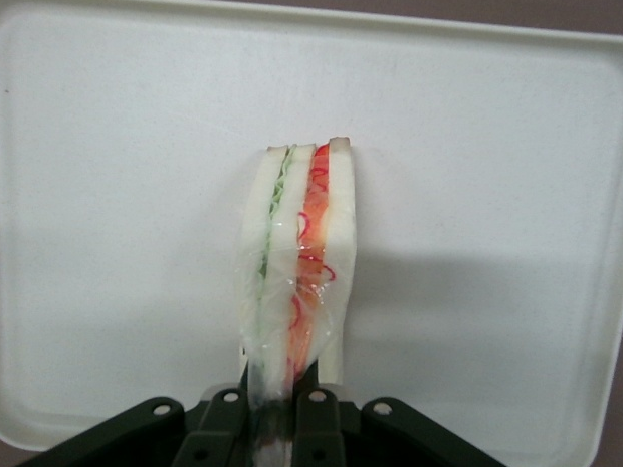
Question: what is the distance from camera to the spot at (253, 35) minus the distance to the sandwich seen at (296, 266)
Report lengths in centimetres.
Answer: 7.6 centimeters

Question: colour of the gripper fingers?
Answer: black

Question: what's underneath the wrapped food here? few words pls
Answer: a shallow tray

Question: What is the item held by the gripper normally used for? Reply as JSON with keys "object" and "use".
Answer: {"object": "wrapped sandwich", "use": "eating"}

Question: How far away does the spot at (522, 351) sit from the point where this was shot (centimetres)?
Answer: 23.6 centimeters

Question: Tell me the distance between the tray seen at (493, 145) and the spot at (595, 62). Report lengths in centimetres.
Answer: 6.9 centimeters

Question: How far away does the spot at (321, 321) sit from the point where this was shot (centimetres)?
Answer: 13.4 centimeters

